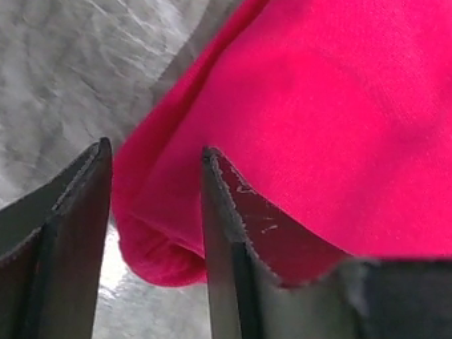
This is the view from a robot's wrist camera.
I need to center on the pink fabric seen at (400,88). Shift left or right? Right
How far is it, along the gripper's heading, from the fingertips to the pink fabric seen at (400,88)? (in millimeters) ~18 mm
